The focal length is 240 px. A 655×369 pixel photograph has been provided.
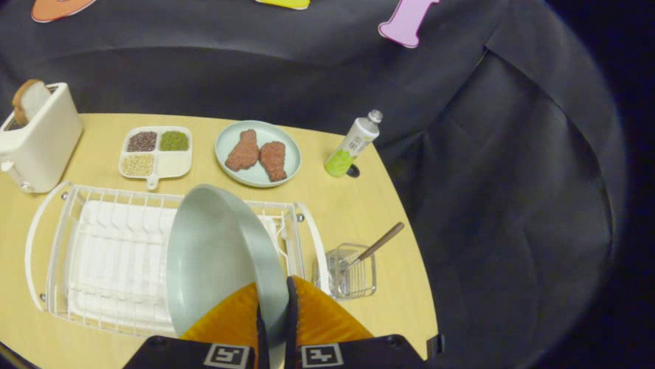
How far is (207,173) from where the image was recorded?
0.46m

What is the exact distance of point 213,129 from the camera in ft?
1.81

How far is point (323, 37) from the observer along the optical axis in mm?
532

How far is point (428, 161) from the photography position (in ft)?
3.29

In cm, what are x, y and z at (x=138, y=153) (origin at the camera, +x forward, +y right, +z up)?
(38.5, -39.6, 8.0)

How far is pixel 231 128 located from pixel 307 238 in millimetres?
359

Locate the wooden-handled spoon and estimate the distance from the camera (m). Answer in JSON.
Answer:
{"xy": [378, 244], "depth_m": 0.377}

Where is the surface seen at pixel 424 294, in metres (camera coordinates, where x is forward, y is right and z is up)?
(0.494, 0.258, -0.304)

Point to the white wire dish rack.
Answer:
(108, 263)

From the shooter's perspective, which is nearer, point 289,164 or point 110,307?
point 110,307

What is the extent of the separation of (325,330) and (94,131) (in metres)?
0.69

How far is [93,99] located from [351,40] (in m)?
0.78

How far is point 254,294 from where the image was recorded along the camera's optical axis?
4.28 inches

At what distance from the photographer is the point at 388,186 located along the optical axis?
0.69 m

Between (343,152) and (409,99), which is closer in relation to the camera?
(343,152)

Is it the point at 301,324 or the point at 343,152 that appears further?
the point at 343,152

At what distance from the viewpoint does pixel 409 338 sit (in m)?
0.40

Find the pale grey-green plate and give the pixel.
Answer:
(220, 255)

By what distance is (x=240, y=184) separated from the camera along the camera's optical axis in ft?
1.56

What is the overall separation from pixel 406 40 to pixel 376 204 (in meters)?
0.59
